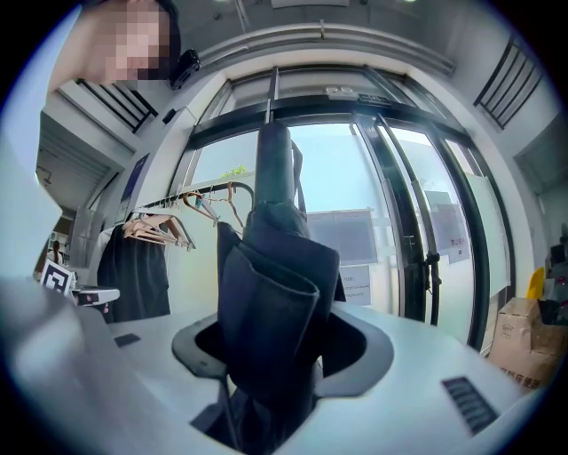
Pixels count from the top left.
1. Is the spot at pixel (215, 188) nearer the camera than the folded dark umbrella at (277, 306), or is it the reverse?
folded dark umbrella at (277, 306)
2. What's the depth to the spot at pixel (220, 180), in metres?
0.973
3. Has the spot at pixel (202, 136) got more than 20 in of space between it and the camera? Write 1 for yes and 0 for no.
1
